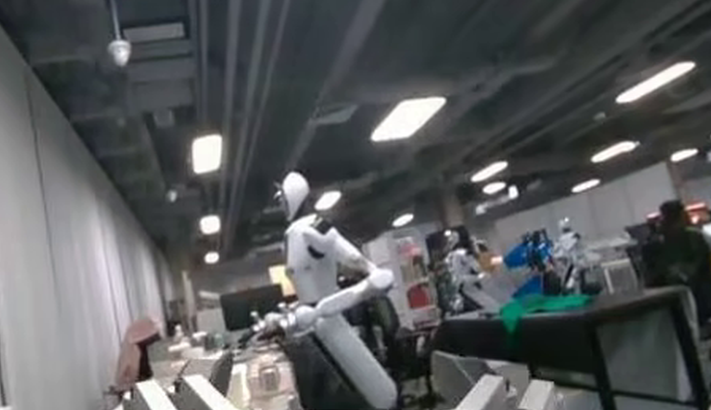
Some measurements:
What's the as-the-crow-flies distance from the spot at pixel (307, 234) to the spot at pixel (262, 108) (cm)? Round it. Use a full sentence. The Euclidean distance from the spot at pixel (307, 234) to the spot at pixel (262, 108) measures 403 cm.
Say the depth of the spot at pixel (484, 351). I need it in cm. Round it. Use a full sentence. From the lens, the spot at pixel (484, 351) is about 286 cm away.
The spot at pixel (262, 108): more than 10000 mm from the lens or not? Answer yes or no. No
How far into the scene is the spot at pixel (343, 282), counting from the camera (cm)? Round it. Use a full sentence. The z-distance from the camera to the spot at pixel (343, 282) is 229 cm.
